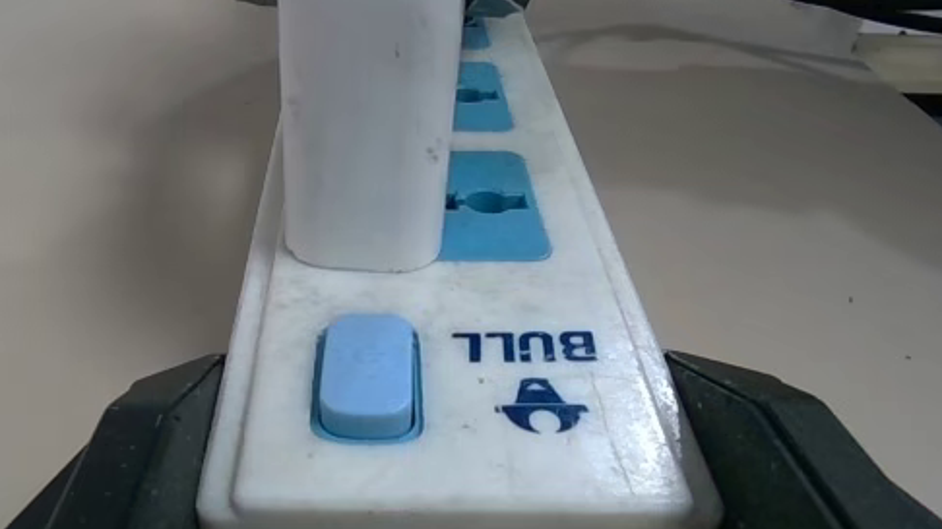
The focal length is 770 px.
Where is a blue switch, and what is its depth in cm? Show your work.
Position in the image: (369, 380)
Opposite edges: (316, 377), (419, 377)
Apparent span = 419 - 316 = 103 px
Physical span: about 1.2 cm
Distance from the camera = focal length * physical span / apparent span = 770 * 1.2 / 103 = 9.0 cm
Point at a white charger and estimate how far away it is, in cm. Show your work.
Position in the image: (363, 88)
Opposite edges: (280, 63), (458, 63)
Apparent span = 458 - 280 = 178 px
Physical span: about 2.1 cm
Distance from the camera = focal length * physical span / apparent span = 770 * 2.1 / 178 = 9.1 cm
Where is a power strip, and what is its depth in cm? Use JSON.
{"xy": [522, 440], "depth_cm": 8.6}
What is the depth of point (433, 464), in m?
0.084
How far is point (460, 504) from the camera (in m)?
0.081
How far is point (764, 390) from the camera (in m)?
0.080
